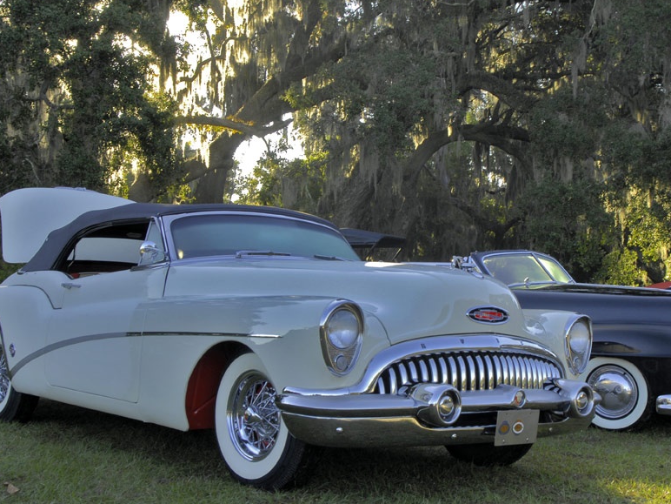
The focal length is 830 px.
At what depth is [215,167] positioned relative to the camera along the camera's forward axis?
2328 cm

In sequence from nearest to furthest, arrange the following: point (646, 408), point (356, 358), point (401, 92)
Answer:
point (356, 358) → point (646, 408) → point (401, 92)

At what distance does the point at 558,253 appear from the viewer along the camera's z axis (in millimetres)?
18725

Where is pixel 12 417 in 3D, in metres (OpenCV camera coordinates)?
(-2.41, 1.23, 6.21)

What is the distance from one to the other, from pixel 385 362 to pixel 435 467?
1.44 meters

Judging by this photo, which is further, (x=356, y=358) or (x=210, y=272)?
(x=210, y=272)

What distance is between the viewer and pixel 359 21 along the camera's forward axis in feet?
67.7

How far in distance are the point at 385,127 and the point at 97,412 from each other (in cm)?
1266

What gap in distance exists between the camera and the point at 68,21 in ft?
52.2

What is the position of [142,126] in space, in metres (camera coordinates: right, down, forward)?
(-3.91, -2.54, 16.87)

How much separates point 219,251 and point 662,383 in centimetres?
374

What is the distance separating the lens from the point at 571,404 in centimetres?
426

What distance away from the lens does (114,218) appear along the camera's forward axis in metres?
5.75

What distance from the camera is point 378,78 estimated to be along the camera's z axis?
19118mm

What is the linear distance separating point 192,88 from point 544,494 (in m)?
19.7

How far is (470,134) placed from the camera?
77.2ft

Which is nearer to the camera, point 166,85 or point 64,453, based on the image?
point 64,453

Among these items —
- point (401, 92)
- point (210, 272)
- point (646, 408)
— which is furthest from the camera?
point (401, 92)

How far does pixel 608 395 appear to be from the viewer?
6720 millimetres

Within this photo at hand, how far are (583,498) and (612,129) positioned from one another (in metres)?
15.0

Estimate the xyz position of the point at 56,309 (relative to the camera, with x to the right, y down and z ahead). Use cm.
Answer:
(-194, 40, 579)

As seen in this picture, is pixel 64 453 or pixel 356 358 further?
pixel 64 453

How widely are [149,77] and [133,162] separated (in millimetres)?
2343
